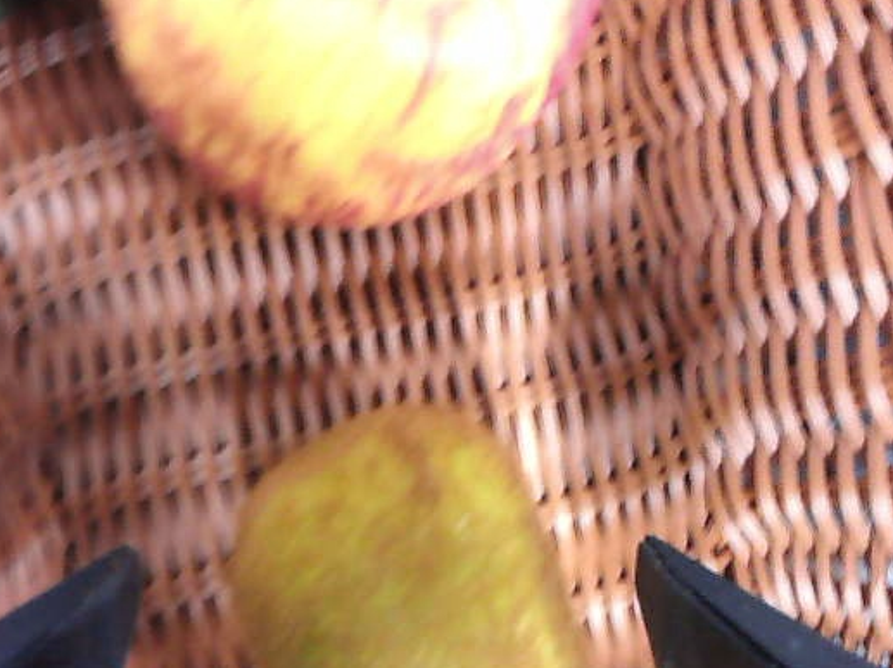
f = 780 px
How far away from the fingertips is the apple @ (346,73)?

approximately 2.8 in

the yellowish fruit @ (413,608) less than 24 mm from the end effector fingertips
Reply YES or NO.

YES

